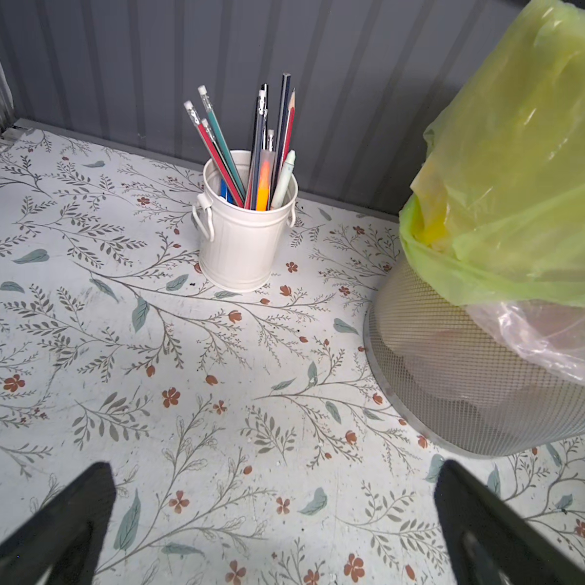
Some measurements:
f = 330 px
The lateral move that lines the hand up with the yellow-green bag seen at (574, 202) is fourteen centimetres to the right.
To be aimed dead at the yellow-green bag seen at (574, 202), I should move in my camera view up.
